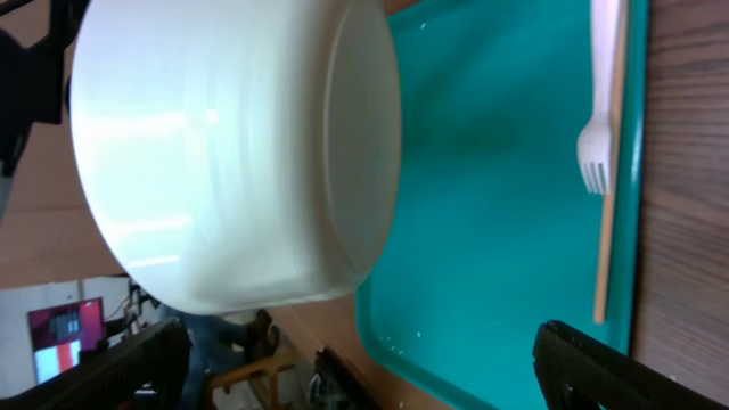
**The point at (80, 318) further away than the point at (81, 392)?**
yes

**What distance is there between the point at (92, 138) and the point at (115, 384)? Round it.**
9 cm

**depth of the point at (710, 128)
Round it.**
23 cm

**Is it the case that the point at (109, 72) lies farther from the camera than the point at (115, 384)?**
yes

